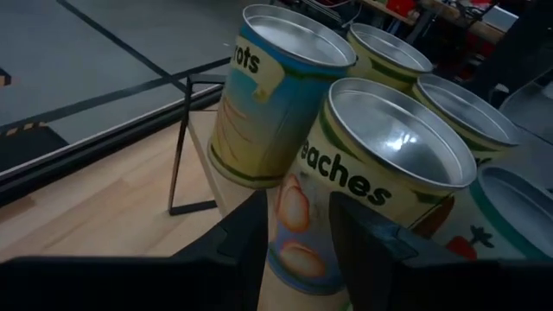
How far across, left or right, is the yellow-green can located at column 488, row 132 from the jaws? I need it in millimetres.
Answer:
107 mm right
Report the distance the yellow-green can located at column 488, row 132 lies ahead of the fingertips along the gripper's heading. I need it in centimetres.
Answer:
5.5 cm
